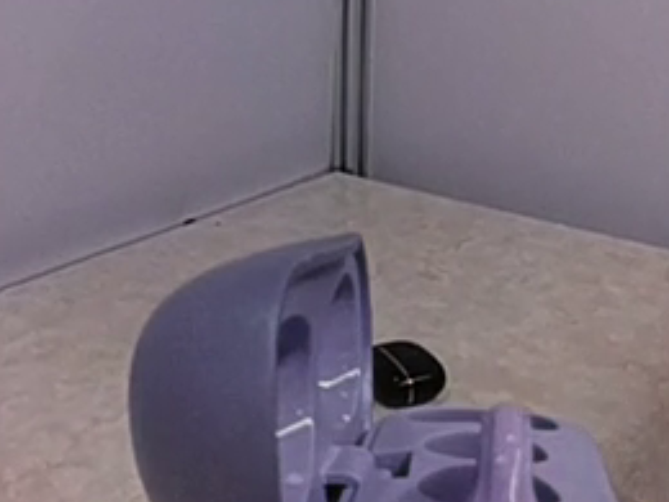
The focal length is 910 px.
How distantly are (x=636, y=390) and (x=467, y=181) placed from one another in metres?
0.467

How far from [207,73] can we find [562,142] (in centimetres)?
35.8

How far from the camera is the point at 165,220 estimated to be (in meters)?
0.865

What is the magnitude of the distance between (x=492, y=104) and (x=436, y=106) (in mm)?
72

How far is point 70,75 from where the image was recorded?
0.734m

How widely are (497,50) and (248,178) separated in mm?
290

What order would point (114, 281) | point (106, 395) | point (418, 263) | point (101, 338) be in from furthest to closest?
1. point (418, 263)
2. point (114, 281)
3. point (101, 338)
4. point (106, 395)

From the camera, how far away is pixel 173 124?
84.0 cm

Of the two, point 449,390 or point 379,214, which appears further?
point 379,214

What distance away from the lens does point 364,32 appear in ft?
3.275

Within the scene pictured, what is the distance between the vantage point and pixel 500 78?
35.90 inches

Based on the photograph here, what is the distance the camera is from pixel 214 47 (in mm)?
856

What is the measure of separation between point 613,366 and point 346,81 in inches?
21.55

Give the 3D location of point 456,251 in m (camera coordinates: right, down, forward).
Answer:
(0.104, 0.000, 0.768)

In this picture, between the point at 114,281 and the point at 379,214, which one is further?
the point at 379,214

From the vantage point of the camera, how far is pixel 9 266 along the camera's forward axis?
2.396 ft

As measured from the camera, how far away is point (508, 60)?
35.46 inches

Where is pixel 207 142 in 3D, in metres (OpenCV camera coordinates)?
(-0.125, -0.104, 0.878)

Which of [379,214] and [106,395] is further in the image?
[379,214]

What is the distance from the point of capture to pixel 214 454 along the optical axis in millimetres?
79

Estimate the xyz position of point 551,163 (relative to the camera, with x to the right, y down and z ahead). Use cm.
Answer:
(22.1, -8.8, 90.3)

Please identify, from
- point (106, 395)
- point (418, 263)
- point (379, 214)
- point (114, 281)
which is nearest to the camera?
point (106, 395)

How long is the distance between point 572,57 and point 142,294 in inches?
18.53
